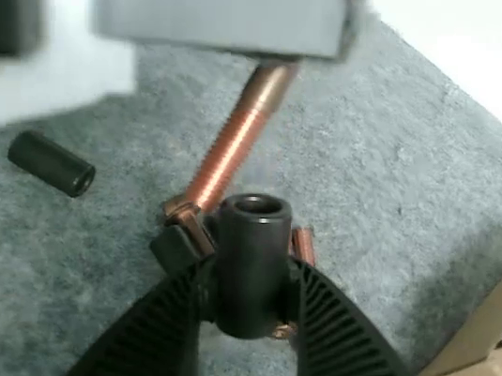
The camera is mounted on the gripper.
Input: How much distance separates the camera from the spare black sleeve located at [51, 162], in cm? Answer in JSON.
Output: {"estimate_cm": 18.9}
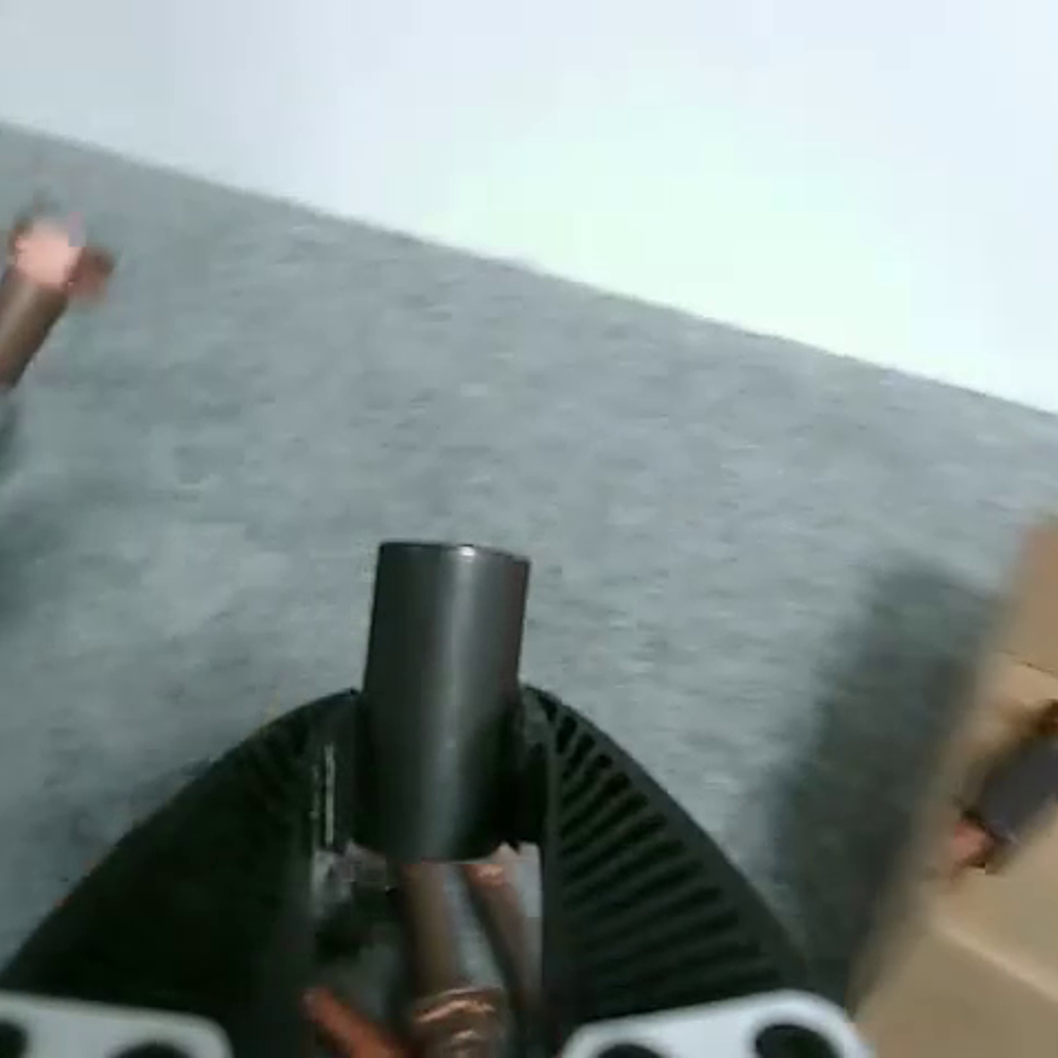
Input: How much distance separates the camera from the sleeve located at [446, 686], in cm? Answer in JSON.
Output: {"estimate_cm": 12.2}
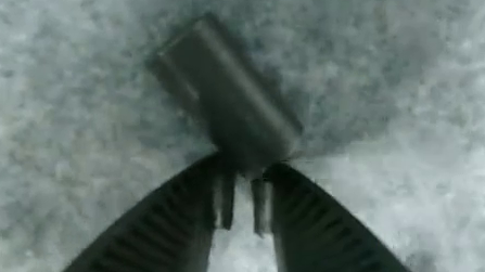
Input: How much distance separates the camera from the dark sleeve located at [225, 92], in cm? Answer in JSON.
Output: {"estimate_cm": 10.6}
